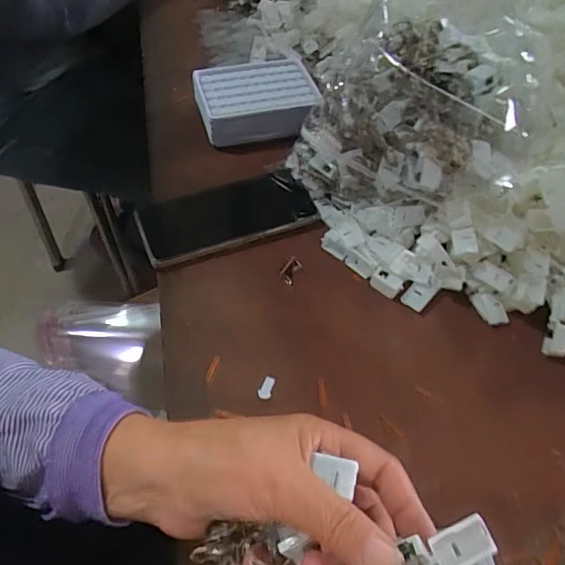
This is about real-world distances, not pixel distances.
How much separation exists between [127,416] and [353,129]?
1.098 ft

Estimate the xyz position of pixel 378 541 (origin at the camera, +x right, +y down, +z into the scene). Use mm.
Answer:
(44, 119, 221)

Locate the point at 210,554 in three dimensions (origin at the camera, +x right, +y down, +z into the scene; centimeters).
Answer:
(-3.7, 14.0, 25.0)

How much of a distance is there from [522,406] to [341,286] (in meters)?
0.17

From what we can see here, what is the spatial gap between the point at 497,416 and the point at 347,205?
0.23m

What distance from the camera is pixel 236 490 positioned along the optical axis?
0.760ft

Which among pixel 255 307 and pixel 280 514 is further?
pixel 255 307

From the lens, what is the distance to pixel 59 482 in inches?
10.15

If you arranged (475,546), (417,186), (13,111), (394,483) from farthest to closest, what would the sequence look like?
(13,111) → (417,186) → (394,483) → (475,546)

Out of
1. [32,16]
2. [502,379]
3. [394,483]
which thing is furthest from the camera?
[32,16]

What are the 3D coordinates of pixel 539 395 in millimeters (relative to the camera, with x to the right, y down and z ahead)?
(204, 89, 375)

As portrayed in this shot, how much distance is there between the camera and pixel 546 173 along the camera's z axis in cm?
41.5

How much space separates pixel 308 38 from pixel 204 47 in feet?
0.51

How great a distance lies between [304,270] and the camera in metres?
0.45

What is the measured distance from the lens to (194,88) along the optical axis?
1.857ft

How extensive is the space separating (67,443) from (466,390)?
284 mm

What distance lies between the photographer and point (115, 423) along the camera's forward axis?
0.852 feet

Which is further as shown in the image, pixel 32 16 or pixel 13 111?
pixel 13 111

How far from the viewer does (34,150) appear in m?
0.81

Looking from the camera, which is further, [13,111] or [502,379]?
[13,111]

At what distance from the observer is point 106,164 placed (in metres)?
0.85

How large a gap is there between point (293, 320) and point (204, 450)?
184mm

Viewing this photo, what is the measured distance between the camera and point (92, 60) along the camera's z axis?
0.76 meters
